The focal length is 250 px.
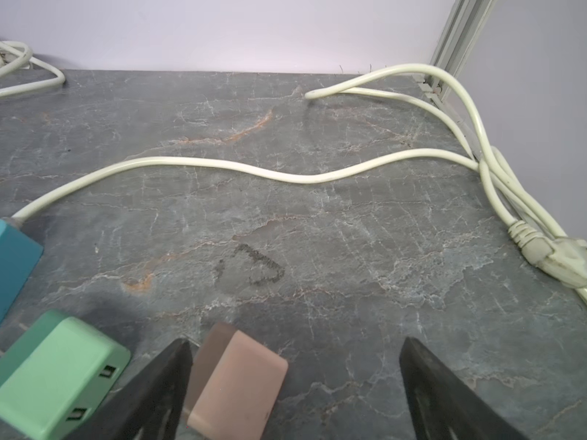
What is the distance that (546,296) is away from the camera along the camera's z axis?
0.180m

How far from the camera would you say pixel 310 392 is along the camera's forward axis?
0.142m

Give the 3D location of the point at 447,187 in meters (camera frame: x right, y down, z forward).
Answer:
(0.149, -0.030, 0.239)

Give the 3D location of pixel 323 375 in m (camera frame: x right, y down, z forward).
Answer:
(0.017, 0.084, 0.146)

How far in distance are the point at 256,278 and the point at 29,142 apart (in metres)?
0.277

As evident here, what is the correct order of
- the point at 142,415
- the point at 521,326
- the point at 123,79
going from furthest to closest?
1. the point at 123,79
2. the point at 521,326
3. the point at 142,415

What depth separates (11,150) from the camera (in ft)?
0.794

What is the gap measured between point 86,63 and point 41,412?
1.425 ft

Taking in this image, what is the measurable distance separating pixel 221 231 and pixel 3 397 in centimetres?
13.0

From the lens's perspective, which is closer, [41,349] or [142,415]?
[142,415]

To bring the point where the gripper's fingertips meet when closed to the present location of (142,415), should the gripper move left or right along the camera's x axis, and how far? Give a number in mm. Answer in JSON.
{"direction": "left", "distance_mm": 45}

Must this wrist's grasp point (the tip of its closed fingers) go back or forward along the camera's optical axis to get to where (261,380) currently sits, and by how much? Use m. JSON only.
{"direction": "forward", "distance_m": 0.028}

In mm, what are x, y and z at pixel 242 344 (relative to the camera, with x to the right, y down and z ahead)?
(-26, 60, 130)

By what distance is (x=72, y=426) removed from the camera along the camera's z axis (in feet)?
0.406

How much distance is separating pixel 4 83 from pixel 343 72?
0.460 metres

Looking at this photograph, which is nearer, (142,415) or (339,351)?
(142,415)

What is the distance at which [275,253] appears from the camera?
0.623ft

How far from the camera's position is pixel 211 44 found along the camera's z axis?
0.354 meters

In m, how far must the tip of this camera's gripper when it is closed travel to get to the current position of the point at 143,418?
0.050

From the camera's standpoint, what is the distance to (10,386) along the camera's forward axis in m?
0.118

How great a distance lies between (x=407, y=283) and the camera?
0.180 m

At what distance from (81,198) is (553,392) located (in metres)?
0.356

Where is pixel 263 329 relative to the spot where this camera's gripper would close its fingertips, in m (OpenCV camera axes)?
(-0.018, 0.017, 0.063)

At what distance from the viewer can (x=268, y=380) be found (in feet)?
0.407

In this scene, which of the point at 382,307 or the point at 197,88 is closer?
the point at 382,307

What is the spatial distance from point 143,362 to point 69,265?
91 millimetres

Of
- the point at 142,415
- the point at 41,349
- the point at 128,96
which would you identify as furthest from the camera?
the point at 128,96
